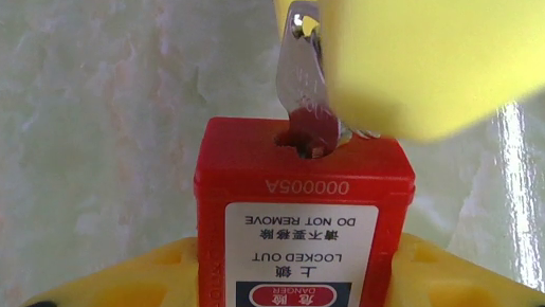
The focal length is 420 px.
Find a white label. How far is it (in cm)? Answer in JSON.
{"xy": [301, 242], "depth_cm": 7.5}
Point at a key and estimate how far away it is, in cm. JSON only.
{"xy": [301, 75], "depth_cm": 7.6}
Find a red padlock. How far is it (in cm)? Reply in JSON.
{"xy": [304, 216], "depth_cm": 7.2}
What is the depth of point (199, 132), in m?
0.261
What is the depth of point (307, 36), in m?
0.075
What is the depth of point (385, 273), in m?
0.078
